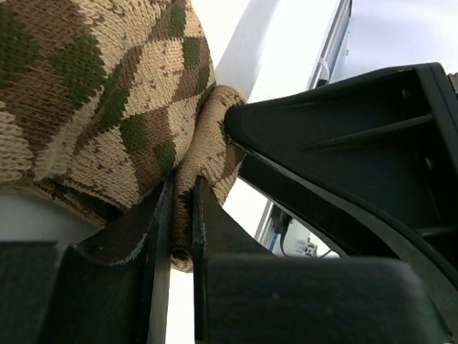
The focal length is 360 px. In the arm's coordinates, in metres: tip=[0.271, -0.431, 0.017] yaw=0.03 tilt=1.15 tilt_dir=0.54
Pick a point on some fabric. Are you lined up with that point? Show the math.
Fabric: at (61, 77)
Where the gripper would land if lowered vertically: (185, 183)
Error right in the image ≈ -0.058 m
Error up in the image ≈ 0.058 m
Image right, in the arm's axes = (cos(yaw), sin(yaw)) = (cos(0.03), sin(0.03)) = (1.000, 0.030)
Image up, in the arm's axes = (-sin(yaw), cos(yaw)) = (-0.030, 1.000)
Move = error right × image right + error up × image up = -0.058 × (1.000, 0.030) + 0.058 × (-0.030, 1.000) = (-0.060, 0.056) m
Target = tip + move = (0.271, -0.431) + (-0.060, 0.056) = (0.211, -0.375) m
Distance to move = √((-0.060)² + 0.056²) = 0.082 m
Lined up (within 0.02 m)? 0.082 ≥ 0.02, so no
